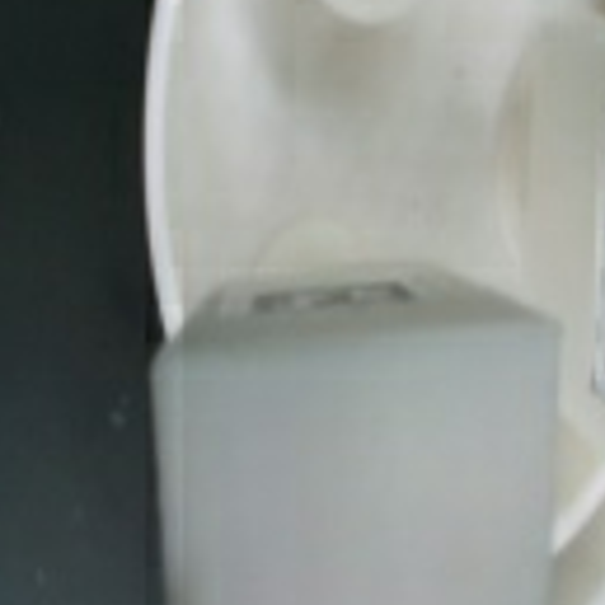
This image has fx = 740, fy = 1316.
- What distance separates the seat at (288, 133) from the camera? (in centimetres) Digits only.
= 14.4
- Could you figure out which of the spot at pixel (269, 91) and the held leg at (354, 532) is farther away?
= spot at pixel (269, 91)
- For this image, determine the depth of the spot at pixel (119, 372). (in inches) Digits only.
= 6.3
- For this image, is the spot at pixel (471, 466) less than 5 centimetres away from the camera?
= no
